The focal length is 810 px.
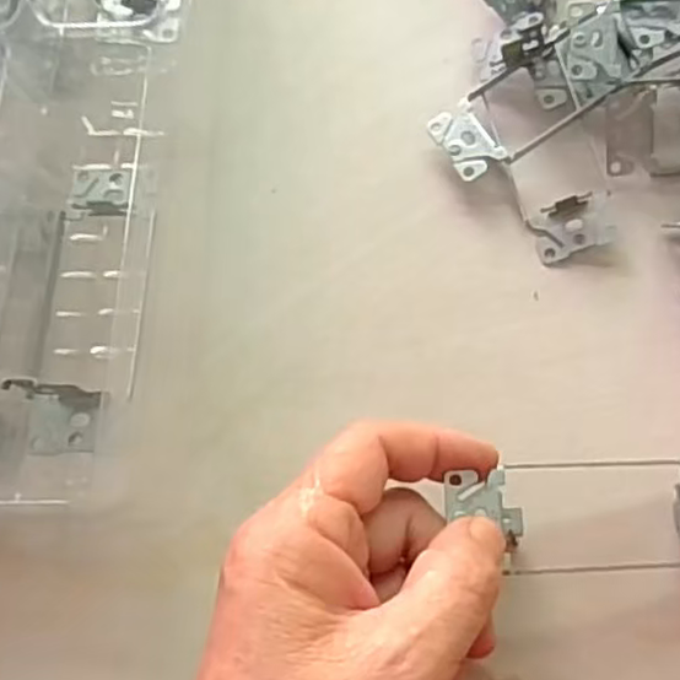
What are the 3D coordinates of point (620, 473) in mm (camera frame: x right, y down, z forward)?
(103, 49, 292)

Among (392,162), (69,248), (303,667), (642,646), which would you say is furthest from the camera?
(392,162)

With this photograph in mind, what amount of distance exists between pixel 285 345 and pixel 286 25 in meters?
0.145

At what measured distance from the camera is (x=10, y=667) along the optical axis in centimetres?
29.8

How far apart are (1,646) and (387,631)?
15.7cm

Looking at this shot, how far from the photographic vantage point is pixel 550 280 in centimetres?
31.6

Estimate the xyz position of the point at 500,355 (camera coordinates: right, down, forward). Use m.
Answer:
(0.062, 0.006, 0.309)

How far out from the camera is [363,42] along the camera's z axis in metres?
0.355

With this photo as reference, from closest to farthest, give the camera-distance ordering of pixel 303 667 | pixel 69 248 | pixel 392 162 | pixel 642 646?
pixel 303 667 < pixel 642 646 < pixel 69 248 < pixel 392 162

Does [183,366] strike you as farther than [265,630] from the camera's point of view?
Yes

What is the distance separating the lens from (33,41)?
0.324 m

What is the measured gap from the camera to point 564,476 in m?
0.294

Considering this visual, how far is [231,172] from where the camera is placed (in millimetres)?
330

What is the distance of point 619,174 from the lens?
12.66 inches

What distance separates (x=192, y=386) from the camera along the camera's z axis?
308mm

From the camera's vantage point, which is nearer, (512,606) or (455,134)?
(512,606)

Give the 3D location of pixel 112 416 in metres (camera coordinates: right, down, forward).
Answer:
(-0.079, 0.026, 0.295)

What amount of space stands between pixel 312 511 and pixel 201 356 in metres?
0.096

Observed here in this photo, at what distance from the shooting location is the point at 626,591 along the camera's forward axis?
0.282 m

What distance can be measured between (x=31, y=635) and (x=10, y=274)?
126 millimetres

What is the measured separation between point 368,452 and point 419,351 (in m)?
0.072

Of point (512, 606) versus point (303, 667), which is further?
point (512, 606)

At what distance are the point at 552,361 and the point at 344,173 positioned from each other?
0.114m
